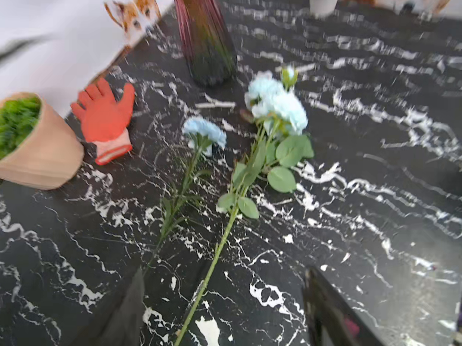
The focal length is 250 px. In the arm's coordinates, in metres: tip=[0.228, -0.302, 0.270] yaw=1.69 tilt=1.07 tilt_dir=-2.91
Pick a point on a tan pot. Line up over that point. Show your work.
Tan pot: at (28, 148)
Going straight down, the gripper lands at: (264, 305)
Error right in the image ~ -0.321 m
Error up in the image ~ 0.181 m
Image right, in the arm's axes = (cos(yaw), sin(yaw)) = (cos(1.69), sin(1.69)) = (-0.119, 0.993)
Image up, in the arm's axes = (-sin(yaw), cos(yaw)) = (-0.993, -0.119)
Move = error right * image right + error up * image up = -0.321 * (-0.119, 0.993) + 0.181 * (-0.993, -0.119) = (-0.142, -0.340) m
Target = tip + move = (0.228, -0.302) + (-0.142, -0.340) = (0.086, -0.642) m
Length of the move = sqrt((-0.142)**2 + (-0.340)**2) = 0.368 m
Lined up already (within 0.02 m)? 0.368 >= 0.02, so no
